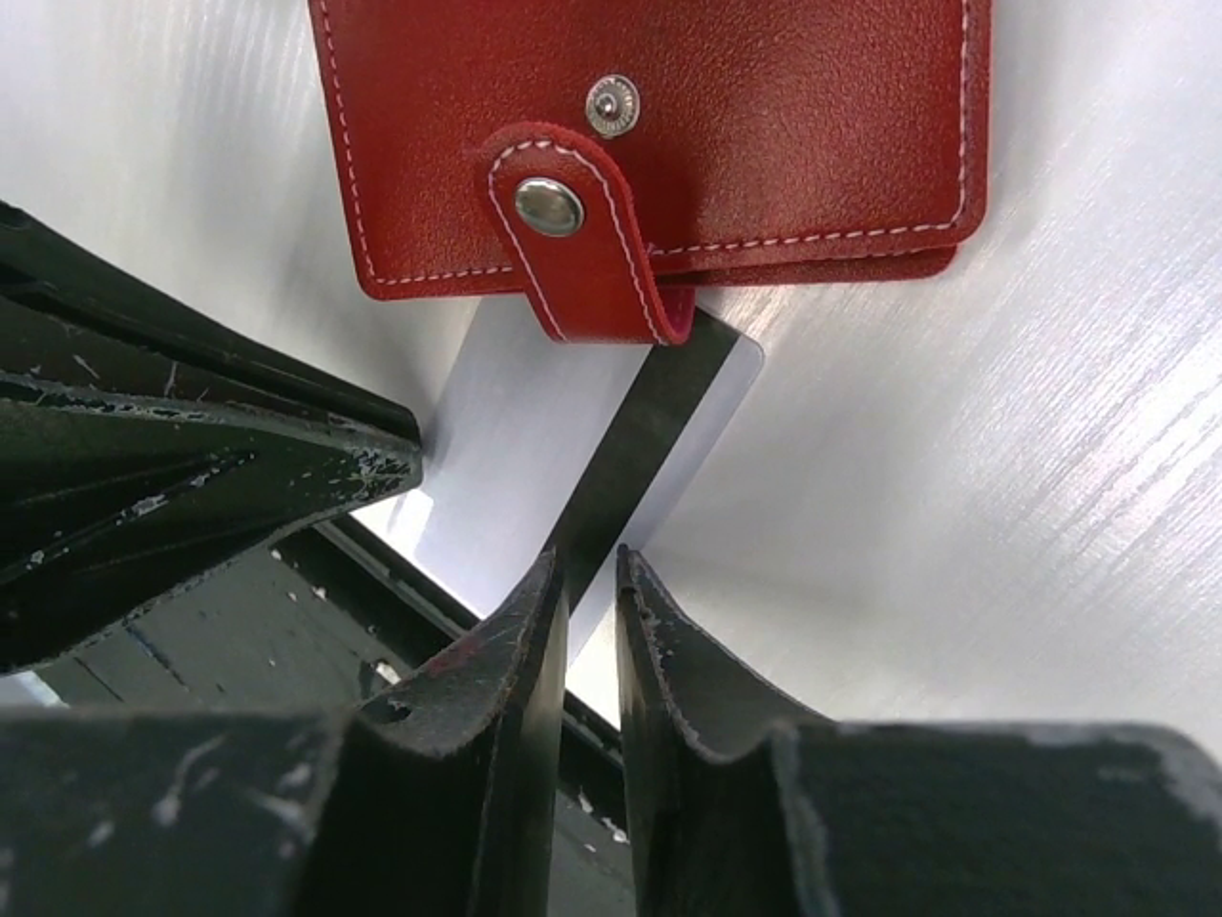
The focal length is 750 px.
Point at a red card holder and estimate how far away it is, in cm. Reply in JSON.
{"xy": [600, 157], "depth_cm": 9.2}
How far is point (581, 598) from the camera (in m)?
0.159
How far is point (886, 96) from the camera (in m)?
0.099
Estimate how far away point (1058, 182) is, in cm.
10.5
